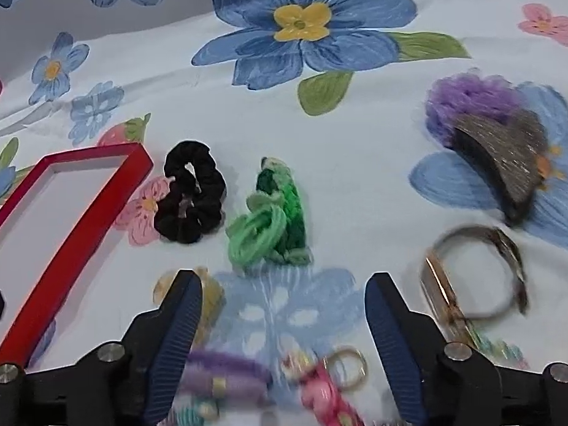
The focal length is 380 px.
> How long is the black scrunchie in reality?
~3.2 inches
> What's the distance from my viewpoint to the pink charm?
~6.2 inches
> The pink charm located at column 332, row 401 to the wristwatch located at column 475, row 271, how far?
~4.2 inches
